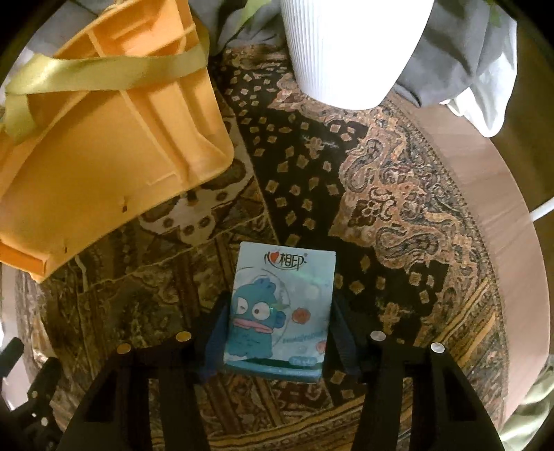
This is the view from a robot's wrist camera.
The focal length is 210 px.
> Locate the pale blue tissue pack and estimate the distance from the camera (cm). Don't guess: give "n/a" if it isn't shown.
x=281, y=309, 10.0 centimeters
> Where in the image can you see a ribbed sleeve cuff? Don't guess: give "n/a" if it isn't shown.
n/a
> Please give distance of point x=134, y=115 from point x=412, y=196.
19.8 centimeters
